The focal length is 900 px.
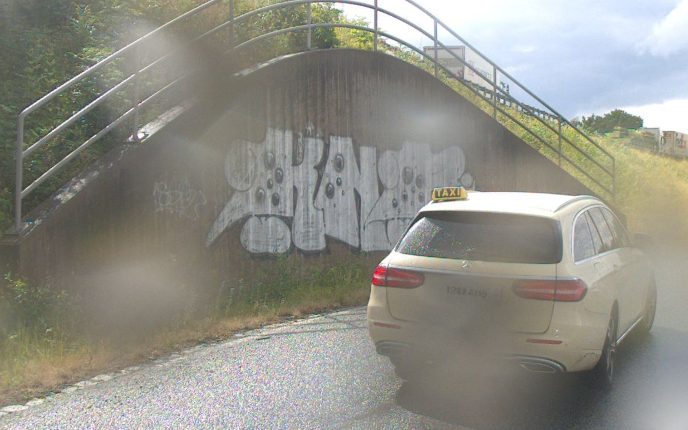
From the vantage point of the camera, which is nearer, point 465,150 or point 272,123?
point 272,123

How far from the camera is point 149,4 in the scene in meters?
15.0

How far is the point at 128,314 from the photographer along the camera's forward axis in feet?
32.2

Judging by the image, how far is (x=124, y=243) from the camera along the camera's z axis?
11.0 meters

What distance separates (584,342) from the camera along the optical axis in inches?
240

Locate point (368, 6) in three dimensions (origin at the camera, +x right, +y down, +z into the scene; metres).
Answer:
(0.44, -3.54, 15.93)

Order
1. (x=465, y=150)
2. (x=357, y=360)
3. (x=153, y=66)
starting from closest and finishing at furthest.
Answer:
(x=357, y=360)
(x=153, y=66)
(x=465, y=150)

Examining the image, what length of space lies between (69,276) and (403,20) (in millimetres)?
8691

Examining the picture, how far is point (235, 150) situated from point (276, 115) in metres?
1.03

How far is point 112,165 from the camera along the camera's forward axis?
1107 centimetres

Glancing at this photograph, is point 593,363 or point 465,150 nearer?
point 593,363

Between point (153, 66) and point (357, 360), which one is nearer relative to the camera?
point (357, 360)

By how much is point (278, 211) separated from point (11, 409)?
7.54m

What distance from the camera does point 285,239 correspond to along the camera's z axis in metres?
12.6

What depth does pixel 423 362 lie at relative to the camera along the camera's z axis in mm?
6442

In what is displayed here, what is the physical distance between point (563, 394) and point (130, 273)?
6.26 meters

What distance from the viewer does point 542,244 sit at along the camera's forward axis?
6276 millimetres

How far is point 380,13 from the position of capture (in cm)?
1627

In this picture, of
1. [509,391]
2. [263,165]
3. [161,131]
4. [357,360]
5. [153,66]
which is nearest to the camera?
[509,391]

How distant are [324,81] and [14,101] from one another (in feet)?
16.4

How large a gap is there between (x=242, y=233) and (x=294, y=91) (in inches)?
96.4

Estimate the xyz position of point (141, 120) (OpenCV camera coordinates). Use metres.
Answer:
(-2.83, -1.27, 12.70)

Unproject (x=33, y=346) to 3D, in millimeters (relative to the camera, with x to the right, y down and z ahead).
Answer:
(-2947, 1188, 8679)
